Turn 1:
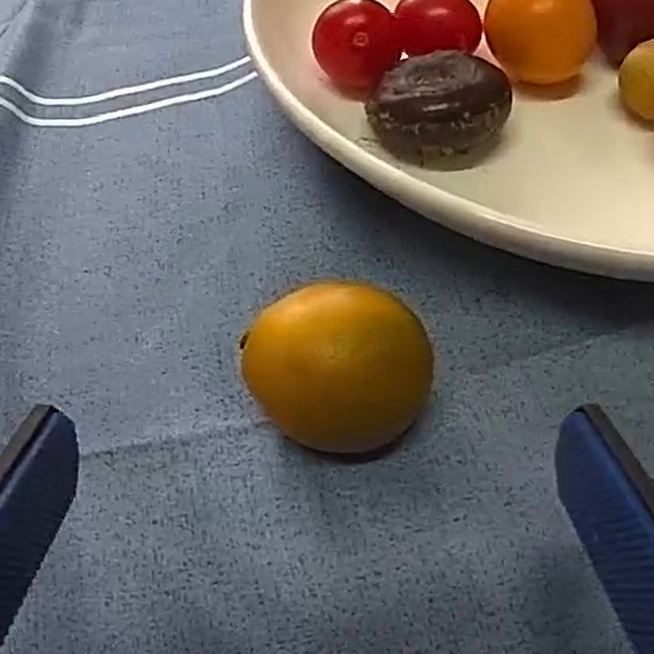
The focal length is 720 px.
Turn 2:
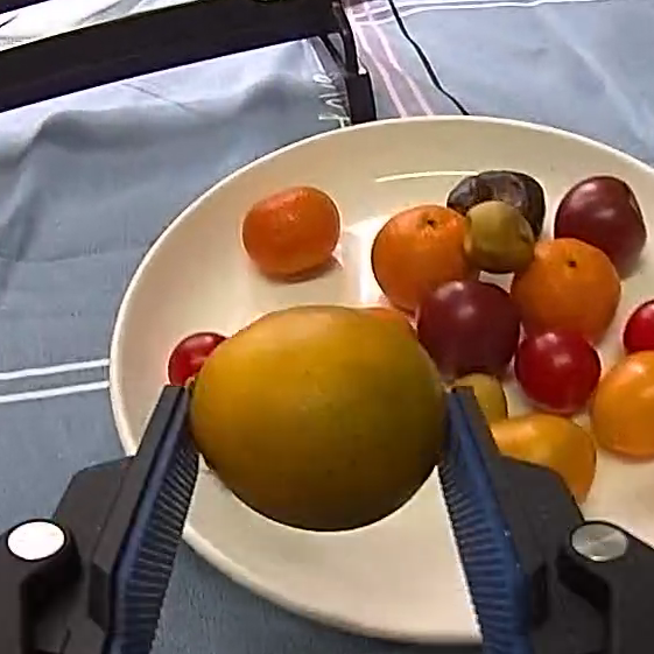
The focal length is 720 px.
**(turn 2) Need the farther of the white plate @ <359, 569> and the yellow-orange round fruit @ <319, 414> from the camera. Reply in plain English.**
From the camera's viewpoint, the farther of the white plate @ <359, 569> and the yellow-orange round fruit @ <319, 414> is the white plate.

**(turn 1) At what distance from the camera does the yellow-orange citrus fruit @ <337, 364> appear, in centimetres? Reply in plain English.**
From the lens, the yellow-orange citrus fruit @ <337, 364> is about 14.3 centimetres away.

